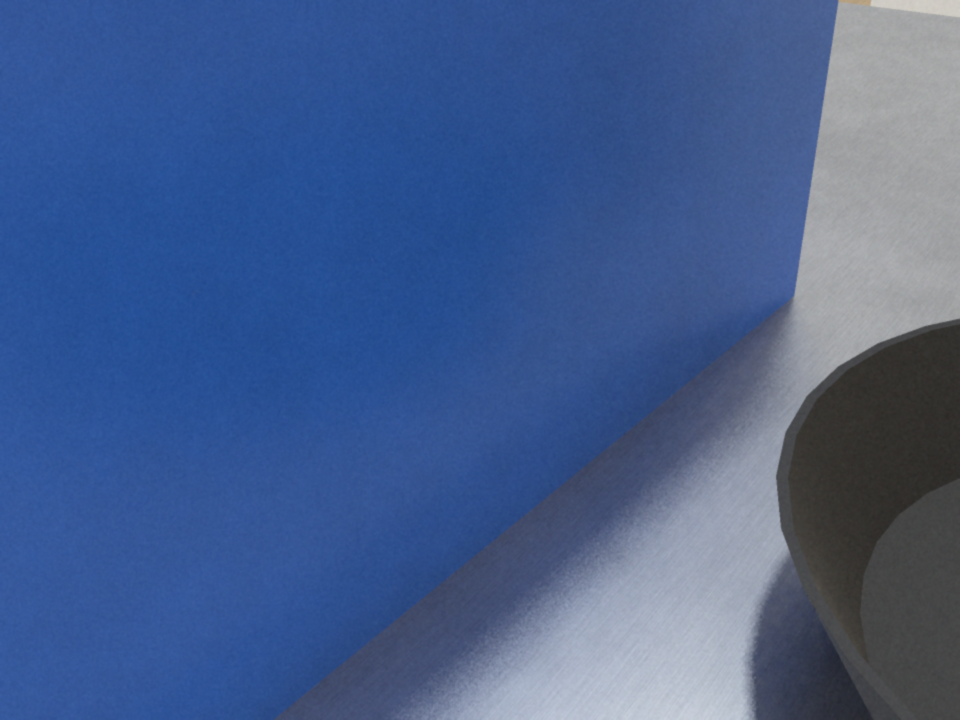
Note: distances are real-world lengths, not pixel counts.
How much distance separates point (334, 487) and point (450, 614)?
6.3 centimetres

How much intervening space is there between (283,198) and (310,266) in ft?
0.058

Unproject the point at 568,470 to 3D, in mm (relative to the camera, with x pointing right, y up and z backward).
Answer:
(28, -35, -353)

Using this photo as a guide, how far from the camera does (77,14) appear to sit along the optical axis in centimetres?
17.3

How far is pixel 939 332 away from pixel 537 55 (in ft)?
0.540

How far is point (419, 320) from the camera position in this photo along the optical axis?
26.7cm

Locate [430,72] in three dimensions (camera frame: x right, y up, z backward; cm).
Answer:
(-1.1, 6.3, -24.2)

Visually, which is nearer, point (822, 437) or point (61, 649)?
point (61, 649)

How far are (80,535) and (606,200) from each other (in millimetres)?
176

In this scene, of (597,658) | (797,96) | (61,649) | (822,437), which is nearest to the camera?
(61,649)

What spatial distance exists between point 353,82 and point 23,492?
102mm

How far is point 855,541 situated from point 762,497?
0.041 m

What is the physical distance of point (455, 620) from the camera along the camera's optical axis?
0.301 meters

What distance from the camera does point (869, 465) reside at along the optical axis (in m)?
0.325

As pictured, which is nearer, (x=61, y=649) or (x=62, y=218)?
(x=62, y=218)

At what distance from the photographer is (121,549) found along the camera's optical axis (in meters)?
0.216

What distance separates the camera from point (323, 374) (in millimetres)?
246

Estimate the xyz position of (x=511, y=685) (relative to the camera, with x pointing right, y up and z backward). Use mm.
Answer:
(8, -83, -281)

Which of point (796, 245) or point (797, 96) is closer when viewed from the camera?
point (797, 96)

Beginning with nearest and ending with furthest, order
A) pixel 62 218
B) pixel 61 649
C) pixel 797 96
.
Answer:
pixel 62 218 < pixel 61 649 < pixel 797 96

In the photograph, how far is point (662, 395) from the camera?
0.391 metres

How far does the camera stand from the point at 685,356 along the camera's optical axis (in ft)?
1.300

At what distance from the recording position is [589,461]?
0.363m
